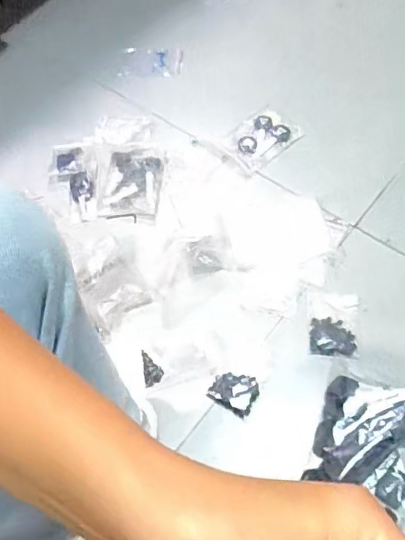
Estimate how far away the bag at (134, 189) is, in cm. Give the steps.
Edge pixels: (135, 148), (135, 220)
Physical span ≈ 11.6 cm
Span in the image = 220 − 148 = 72 px
Focal length ≈ 510 px
Depth = focal length × physical span / span in the image = 510 × 11.6 / 72 = 82.2 cm
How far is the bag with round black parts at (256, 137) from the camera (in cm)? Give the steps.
Edge pixels: (236, 162), (288, 121)
Physical span ≈ 11.3 cm
Span in the image = √((288 − 236)² + (162 − 121)²) = 66 px
Depth = focal length × physical span / span in the image = 510 × 11.3 / 66 = 87.3 cm
